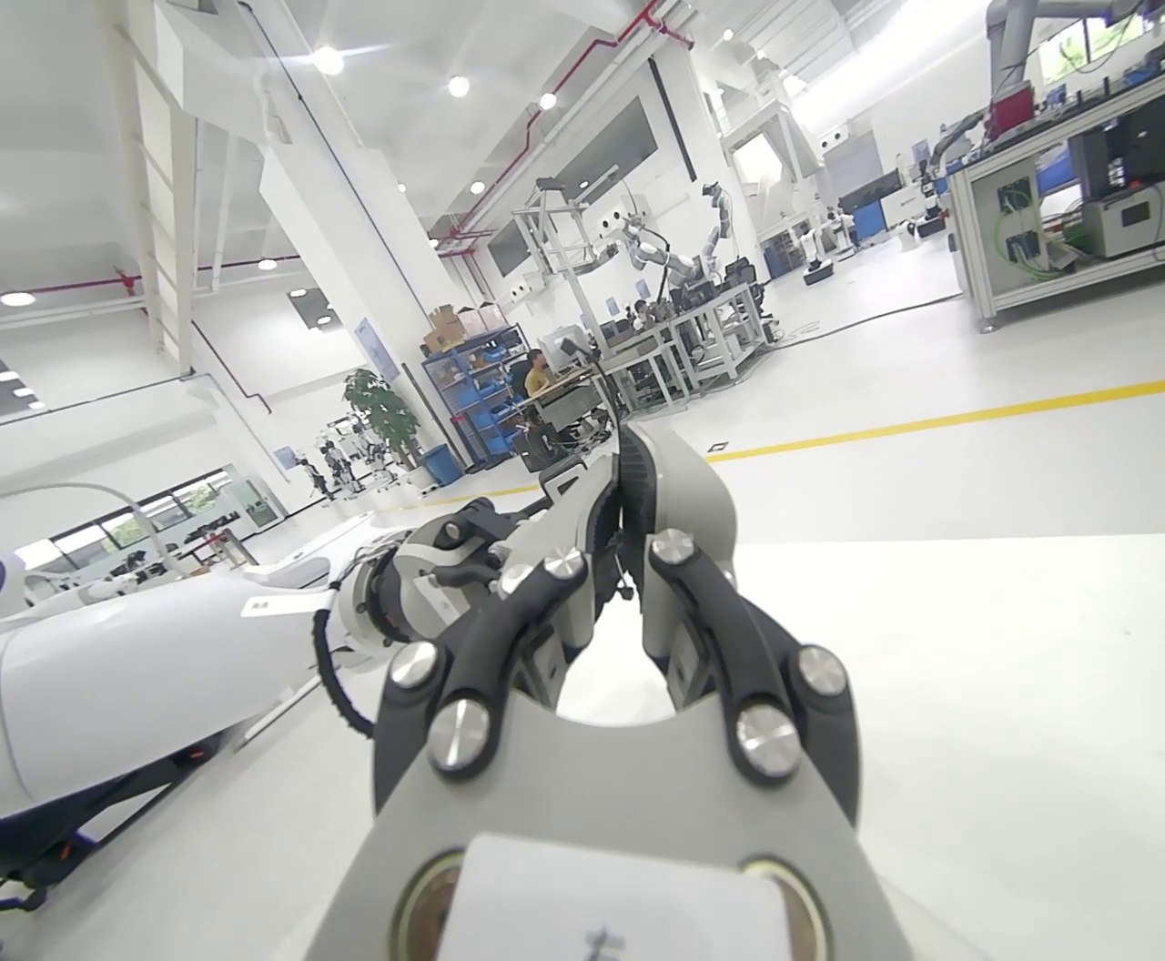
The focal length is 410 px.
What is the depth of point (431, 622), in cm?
20.0
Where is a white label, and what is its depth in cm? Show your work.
Pixel: (528, 899)
Edges: (454, 897), (781, 897)
Span in pixels = 781 - 454 = 327 px
True span ≈ 3.6 cm
Depth = focal length · true span / span in pixels = 410 · 3.6 / 327 = 4.5 cm
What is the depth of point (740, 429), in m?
2.757
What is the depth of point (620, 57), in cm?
530.1
